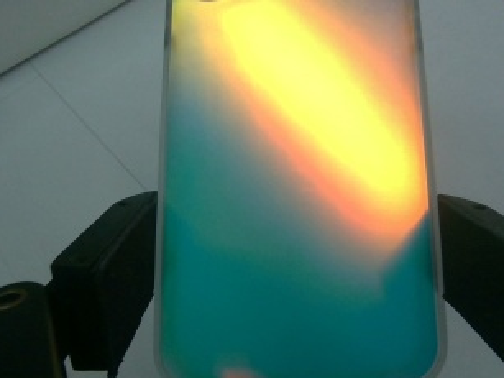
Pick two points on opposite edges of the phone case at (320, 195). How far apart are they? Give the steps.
Real span: about 6.5 cm
Edges: (160, 195), (432, 195)
Apparent span = 432 - 160 = 272 px
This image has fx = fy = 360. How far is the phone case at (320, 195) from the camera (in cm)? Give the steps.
Distance from the camera = focal length * real span / apparent span = 360 * 6.5 / 272 = 8.6 cm
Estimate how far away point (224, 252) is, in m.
0.082
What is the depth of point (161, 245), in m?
0.083
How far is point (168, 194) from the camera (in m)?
0.085
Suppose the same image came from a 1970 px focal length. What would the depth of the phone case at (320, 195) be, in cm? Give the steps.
Distance from the camera = focal length * real span / apparent span = 1970 * 6.5 / 272 = 47.1 cm
